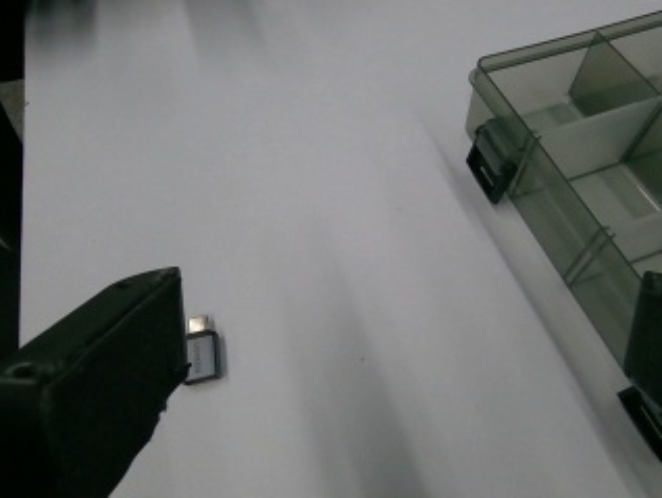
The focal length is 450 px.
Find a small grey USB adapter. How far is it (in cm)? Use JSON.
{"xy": [202, 338], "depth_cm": 18.0}
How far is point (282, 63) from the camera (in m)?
0.272
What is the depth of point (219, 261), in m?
0.205
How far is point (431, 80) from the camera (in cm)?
26.0
